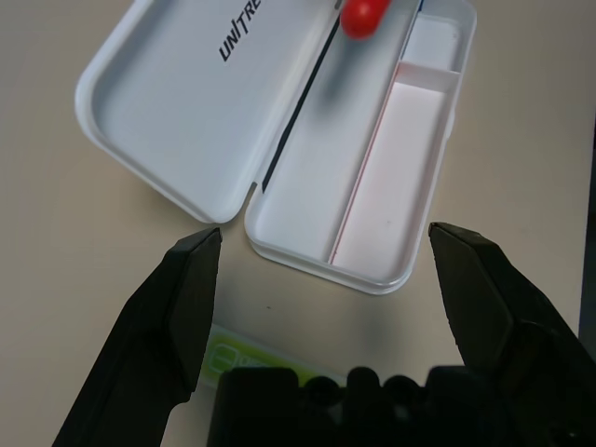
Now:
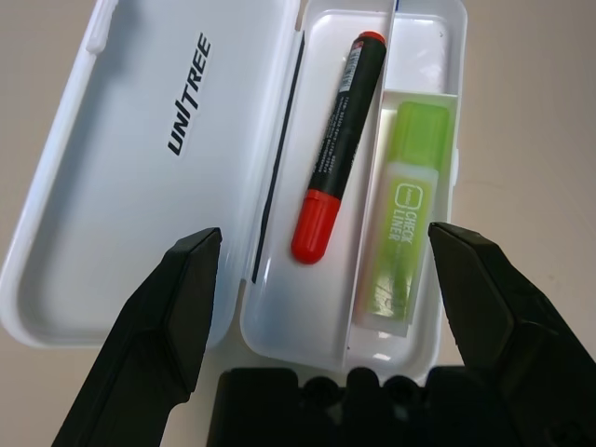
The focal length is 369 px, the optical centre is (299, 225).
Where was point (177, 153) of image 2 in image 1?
[225, 59]
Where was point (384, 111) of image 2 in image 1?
[396, 83]
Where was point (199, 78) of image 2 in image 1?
[253, 12]
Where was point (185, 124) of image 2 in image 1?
[235, 40]
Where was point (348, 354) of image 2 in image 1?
[336, 258]
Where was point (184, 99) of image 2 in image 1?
[239, 22]
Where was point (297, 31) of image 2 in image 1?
[336, 11]
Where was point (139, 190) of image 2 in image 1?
[192, 70]
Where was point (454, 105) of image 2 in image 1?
[456, 80]
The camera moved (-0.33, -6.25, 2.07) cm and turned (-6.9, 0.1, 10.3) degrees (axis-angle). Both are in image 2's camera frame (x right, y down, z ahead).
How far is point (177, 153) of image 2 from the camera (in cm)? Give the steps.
In image 1: (225, 59)
Lens distortion: small
Corrected for the turn = (225, 59) rotated by (6.9, -0.1, -10.3) degrees = (185, 20)
Disparity in y = 20 - 153 = -133 px
Pixels from centre = 20 - 225 = -205 px
Depth = (focal length × move down - pixels from centre × move ahead) / disparity = (369 × (-6.25) - (-205) × 2.07) / (-133) = (-2306.25 - (-424.35)) / (-133) = -1881.9 / (-133) = 14.1 cm
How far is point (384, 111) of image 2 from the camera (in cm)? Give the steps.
In image 1: (396, 83)
Lens distortion: small
Corrected for the turn = (396, 83) rotated by (6.9, -0.1, -10.3) degrees = (368, 13)
Disparity in y = 13 - 111 = -98 px
Pixels from centre = 13 - 225 = -212 px
Depth = (focal length × move down - pixels from centre × move ahead) / disparity = (369 × (-6.25) - (-212) × 2.07) / (-98) = (-2306.25 - (-438.84)) / (-98) = -1867.41 / (-98) = 19.1 cm
